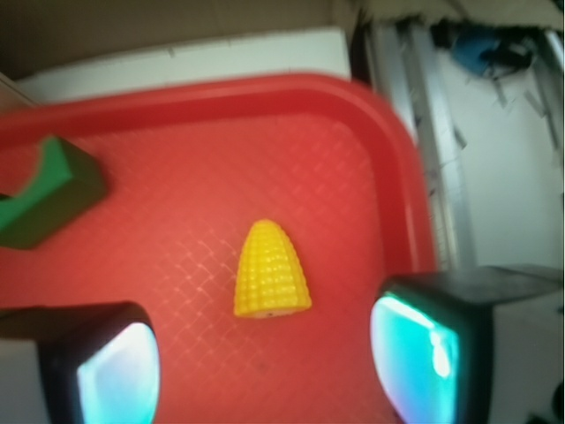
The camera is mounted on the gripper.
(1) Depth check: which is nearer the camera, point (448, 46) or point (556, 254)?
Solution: Point (556, 254).
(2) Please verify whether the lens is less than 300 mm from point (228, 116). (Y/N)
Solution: Y.
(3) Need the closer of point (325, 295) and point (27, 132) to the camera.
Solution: Point (325, 295).
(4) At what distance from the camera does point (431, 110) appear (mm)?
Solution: 149 mm.
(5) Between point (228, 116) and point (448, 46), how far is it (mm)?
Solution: 153 mm.
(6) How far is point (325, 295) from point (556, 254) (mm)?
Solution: 142 mm.
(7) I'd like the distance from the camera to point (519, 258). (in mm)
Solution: 154 mm.
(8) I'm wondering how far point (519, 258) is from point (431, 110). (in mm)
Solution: 98 mm.
